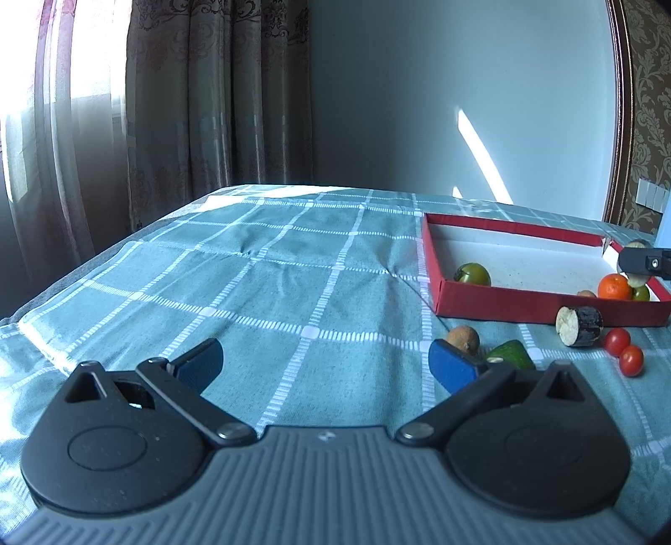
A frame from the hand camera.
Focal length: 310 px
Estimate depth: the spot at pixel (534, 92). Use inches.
The distance between the lens and the spot at pixel (534, 92) is 31.1 in.

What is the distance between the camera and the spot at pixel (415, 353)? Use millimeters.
The spot at pixel (415, 353) is at a depth of 210 mm.

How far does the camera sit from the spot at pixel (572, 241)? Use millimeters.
Measured from the camera, the spot at pixel (572, 241) is 353 mm away.

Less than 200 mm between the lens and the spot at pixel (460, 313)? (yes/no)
no

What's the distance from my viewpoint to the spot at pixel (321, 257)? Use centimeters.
The spot at pixel (321, 257) lies at roughly 34.4 cm from the camera.

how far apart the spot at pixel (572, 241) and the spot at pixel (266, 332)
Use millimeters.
From the spot at pixel (572, 241) to the spot at pixel (266, 332) it is 434 mm.

